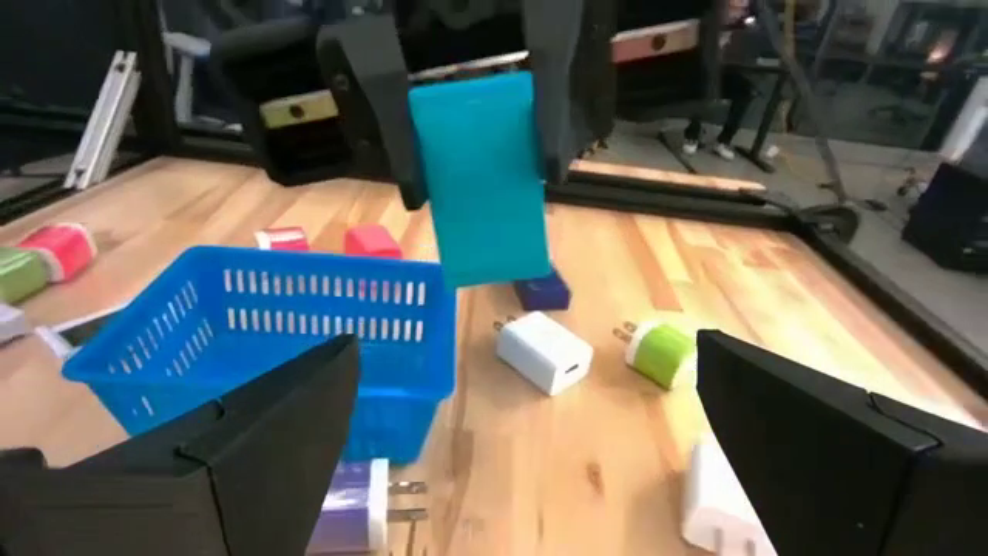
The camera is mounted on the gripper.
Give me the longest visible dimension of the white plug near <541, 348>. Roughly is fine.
56 mm

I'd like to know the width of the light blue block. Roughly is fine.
33 mm

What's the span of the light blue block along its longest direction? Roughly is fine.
61 mm

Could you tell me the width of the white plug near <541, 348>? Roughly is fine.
39 mm

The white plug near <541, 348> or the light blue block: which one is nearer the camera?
the light blue block

